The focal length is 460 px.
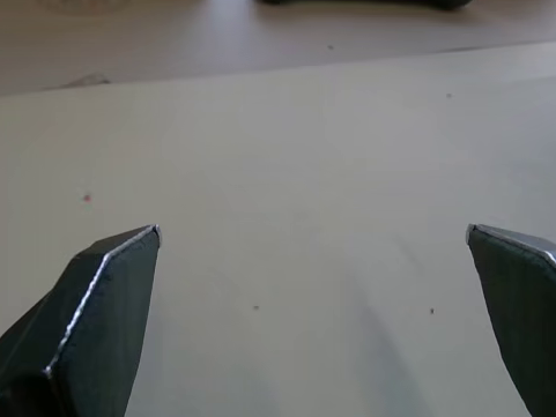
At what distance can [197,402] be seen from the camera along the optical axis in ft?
0.41

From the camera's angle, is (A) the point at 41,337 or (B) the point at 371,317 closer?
(A) the point at 41,337

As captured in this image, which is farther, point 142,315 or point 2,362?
point 142,315

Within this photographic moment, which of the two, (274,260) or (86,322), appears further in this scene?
(274,260)

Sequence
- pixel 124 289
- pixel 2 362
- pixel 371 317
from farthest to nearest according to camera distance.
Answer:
1. pixel 371 317
2. pixel 124 289
3. pixel 2 362

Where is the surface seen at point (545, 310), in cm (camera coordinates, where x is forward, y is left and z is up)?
(7.4, -4.4, -1.7)

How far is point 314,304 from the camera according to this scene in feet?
0.50

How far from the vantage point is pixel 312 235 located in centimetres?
17.8

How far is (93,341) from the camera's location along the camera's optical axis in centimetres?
6.7

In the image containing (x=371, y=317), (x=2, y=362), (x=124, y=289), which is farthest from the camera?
(x=371, y=317)

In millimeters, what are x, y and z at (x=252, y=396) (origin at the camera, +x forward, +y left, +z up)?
(128, 7, -53)

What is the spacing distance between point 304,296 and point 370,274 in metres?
0.03

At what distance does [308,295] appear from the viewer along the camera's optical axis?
0.513ft

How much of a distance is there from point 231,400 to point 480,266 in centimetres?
7.6

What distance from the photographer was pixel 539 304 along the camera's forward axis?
75 millimetres

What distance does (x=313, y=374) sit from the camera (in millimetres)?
135

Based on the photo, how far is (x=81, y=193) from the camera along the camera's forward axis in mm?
185

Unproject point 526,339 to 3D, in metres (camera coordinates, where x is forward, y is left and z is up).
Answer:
(0.079, -0.044, -0.023)

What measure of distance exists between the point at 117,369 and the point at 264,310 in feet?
0.26

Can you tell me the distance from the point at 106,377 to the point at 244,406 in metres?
0.06

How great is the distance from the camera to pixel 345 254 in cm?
17.1

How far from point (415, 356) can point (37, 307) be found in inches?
4.40

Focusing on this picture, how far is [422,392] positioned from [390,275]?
4.4 cm
